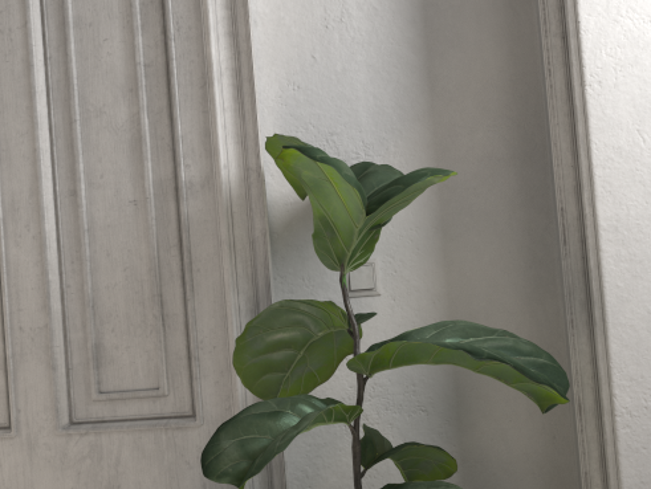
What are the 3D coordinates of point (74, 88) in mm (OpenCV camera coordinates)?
(-573, -357, 2720)

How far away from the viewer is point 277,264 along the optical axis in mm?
2523

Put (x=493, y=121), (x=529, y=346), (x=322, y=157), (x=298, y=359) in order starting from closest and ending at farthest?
1. (x=322, y=157)
2. (x=529, y=346)
3. (x=298, y=359)
4. (x=493, y=121)

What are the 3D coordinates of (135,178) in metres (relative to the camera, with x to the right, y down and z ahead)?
(-0.43, -0.15, 2.66)

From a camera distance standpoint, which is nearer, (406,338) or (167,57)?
(406,338)

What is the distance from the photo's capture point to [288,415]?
2039 millimetres

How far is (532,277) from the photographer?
252 centimetres

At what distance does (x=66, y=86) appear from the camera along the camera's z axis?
2.74 meters

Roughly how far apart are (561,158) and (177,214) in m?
0.85

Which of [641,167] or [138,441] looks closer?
[641,167]

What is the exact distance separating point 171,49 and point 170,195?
0.32 metres

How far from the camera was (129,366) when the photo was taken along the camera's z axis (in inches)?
104

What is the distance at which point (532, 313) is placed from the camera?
8.25ft

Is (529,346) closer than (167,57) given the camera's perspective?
Yes

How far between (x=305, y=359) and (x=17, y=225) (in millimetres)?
817

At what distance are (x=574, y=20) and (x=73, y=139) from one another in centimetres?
117

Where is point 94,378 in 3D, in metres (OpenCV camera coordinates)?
(-0.52, 0.30, 2.66)

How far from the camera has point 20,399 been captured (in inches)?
107

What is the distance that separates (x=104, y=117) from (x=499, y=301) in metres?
0.98

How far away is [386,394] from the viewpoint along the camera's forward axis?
8.19ft

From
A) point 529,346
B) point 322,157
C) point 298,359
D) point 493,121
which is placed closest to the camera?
point 322,157

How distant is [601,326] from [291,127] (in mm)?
810

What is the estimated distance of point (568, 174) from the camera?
7.41 feet
